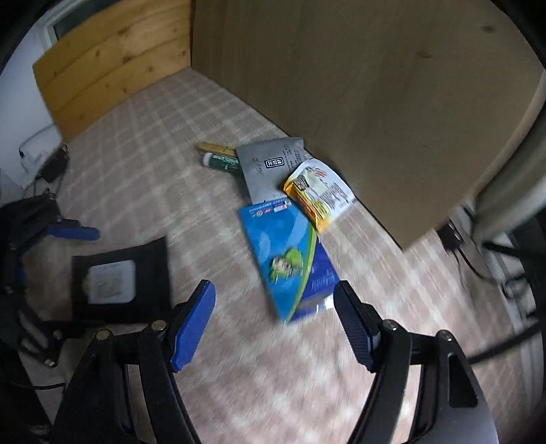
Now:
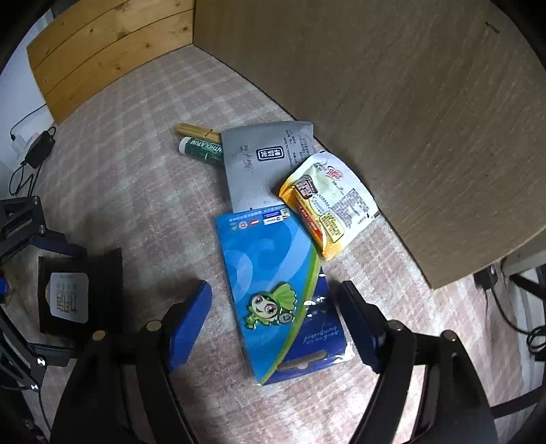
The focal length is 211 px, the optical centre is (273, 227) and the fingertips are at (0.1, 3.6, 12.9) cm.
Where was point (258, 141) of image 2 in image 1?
[265, 154]
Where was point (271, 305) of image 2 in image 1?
[286, 263]
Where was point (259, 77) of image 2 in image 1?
[256, 102]
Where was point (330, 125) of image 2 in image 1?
[315, 138]
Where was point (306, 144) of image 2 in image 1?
[299, 154]
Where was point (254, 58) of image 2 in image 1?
[252, 87]
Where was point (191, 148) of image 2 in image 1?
[213, 161]
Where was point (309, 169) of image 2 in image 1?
[303, 171]
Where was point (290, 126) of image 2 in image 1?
[286, 141]
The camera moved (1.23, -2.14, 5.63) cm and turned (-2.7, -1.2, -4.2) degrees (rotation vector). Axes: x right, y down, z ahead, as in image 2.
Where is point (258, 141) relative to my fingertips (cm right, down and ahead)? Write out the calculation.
Match in image 1: (265, 154)
Lens distortion: small
Corrected for the turn = (265, 154) rotated by (2.7, 1.2, 4.2) degrees = (275, 142)
Shift in x = 275 - 258 = 17 px
Pixels from centre = 275 - 273 = 2 px
Depth = (focal length × move right - pixels from centre × move ahead) / shift = (211 × 1.23 - 2 × 5.63) / 17 = (259.53 - 11.26) / 17 = 248.27 / 17 = 14.6 cm
Right of the camera ≈ -1.1 cm
Down from the camera ≈ -6.4 cm
From the fingertips = (right, down, depth) - fingertips = (-1.1, -6.4, 14.6) - (0.1, 3.6, 12.9) = (-1.2, -10.0, 1.7) cm
Between the fingers? no
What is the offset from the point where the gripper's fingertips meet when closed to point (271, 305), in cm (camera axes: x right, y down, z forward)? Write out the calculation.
Match in image 1: (286, 263)
Lens distortion: small
Corrected for the turn = (286, 263) rotated by (2.7, 1.2, 4.2) degrees = (288, 254)
Shift in y = 254 - 305 = -51 px
Pixels from centre = 254 - 227 = 27 px
Depth = (focal length × move down - pixels from centre × move ahead) / shift = (211 × (-2.14) - 27 × 5.63) / (-51) = (-451.54 - 152.01) / (-51) = -603.55 / (-51) = 11.8 cm
Right of the camera ≈ -0.1 cm
Down from the camera ≈ 4.6 cm
From the fingertips = (right, down, depth) - fingertips = (-0.1, 4.6, 11.8) - (0.1, 3.6, 12.9) = (-0.2, 1.0, -1.1) cm
Between the fingers? yes
